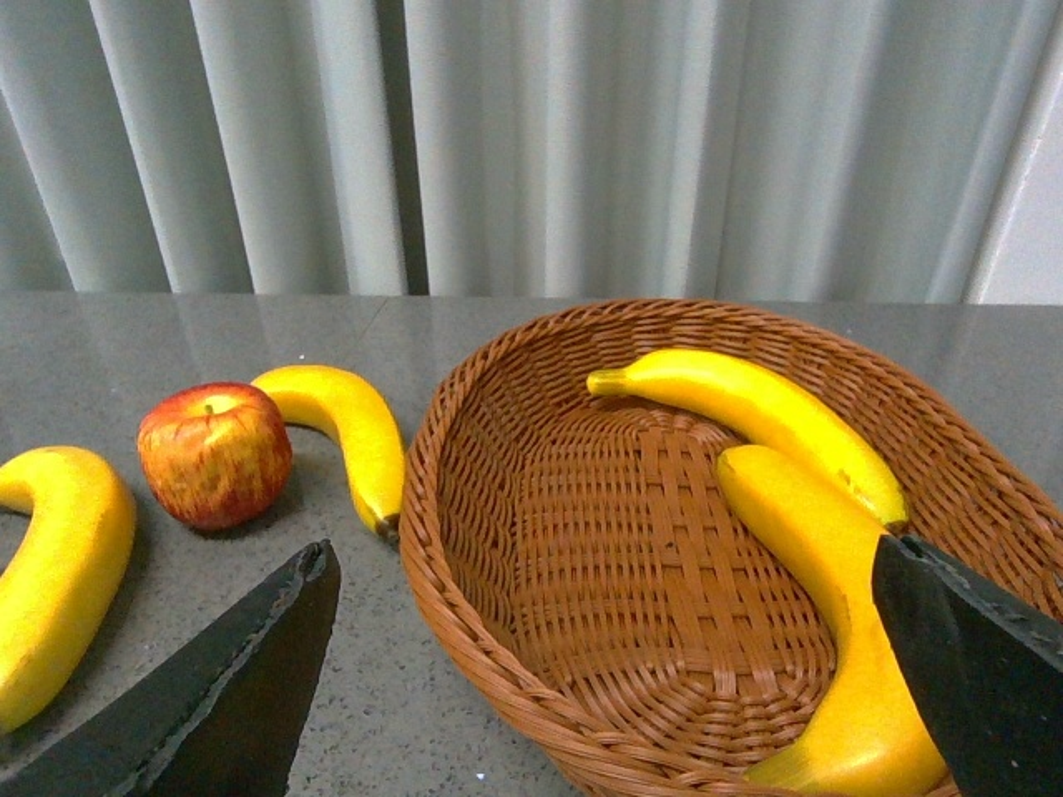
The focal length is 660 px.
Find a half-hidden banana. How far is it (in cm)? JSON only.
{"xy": [831, 616], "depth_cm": 25.7}
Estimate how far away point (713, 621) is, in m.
0.279
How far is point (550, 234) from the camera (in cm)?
62.8
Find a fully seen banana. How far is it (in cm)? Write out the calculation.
Position in the image: (756, 407)
Opposite edges: (635, 361), (896, 478)
Size in pixels = √((896 − 635)² + (478 − 361)²) = 286 px
Physical size ≈ 16.2 cm
Depth = focal length × physical size ÷ size in pixels = 660 × 16.2 ÷ 286 = 37.4 cm
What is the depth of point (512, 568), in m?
0.302
